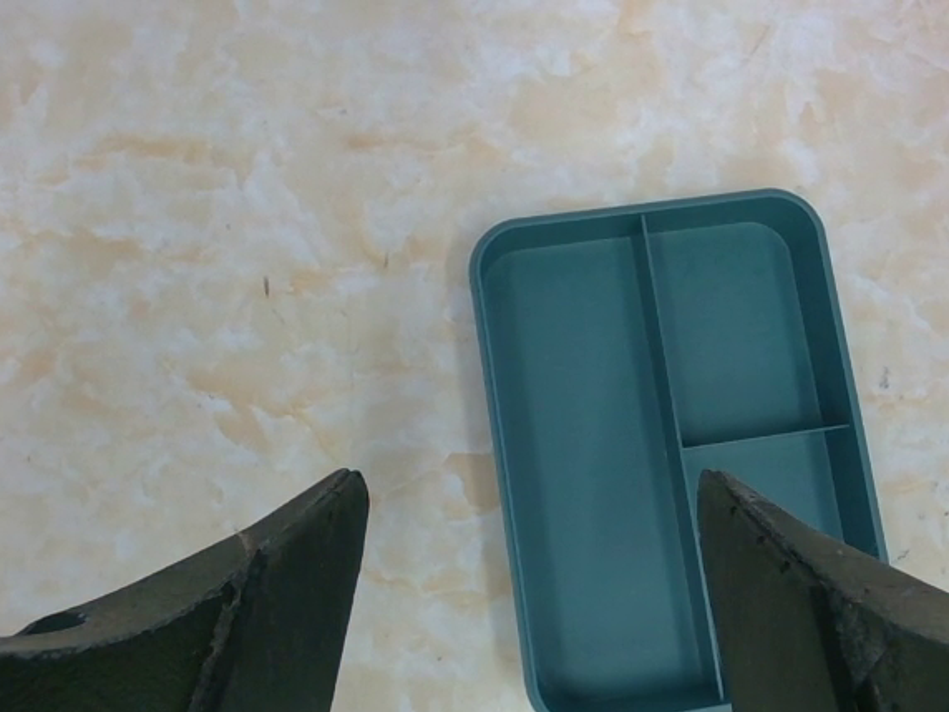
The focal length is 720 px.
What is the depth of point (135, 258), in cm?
32.7
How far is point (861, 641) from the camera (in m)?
0.08
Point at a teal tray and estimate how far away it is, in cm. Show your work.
Pixel: (661, 331)
Endpoints: (502, 484), (862, 435)
Size in the image = √((862 - 502)² + (484 - 435)²) = 363 px
True size ≈ 15.7 cm
Distance from the camera = focal length · true size / size in the image = 720 · 15.7 / 363 = 31.1 cm
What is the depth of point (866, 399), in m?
0.33
